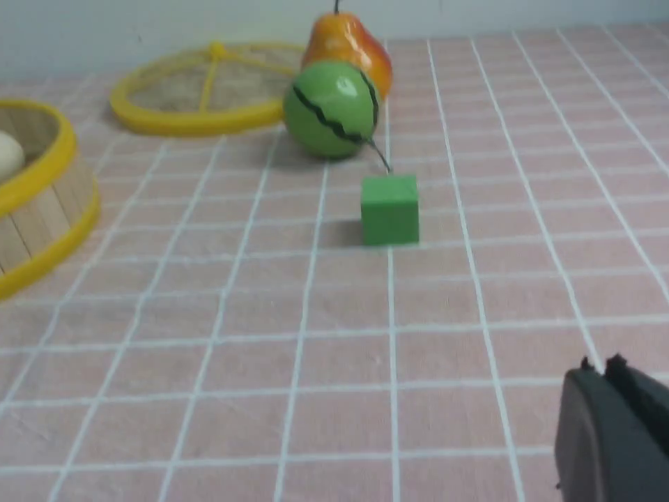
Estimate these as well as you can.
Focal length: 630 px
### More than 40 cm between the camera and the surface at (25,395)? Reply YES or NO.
NO.

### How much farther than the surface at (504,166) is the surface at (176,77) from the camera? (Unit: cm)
18.6 cm.

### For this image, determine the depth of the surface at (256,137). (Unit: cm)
56.8 cm.

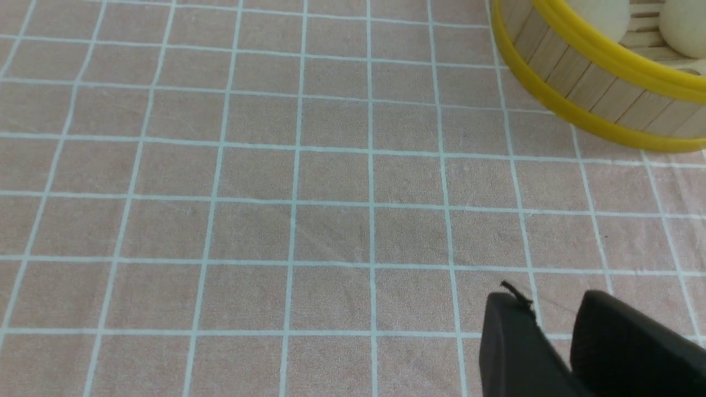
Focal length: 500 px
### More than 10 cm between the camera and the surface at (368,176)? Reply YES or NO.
YES.

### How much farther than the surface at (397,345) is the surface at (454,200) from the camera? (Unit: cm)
4.4 cm.

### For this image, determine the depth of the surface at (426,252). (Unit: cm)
29.8 cm.

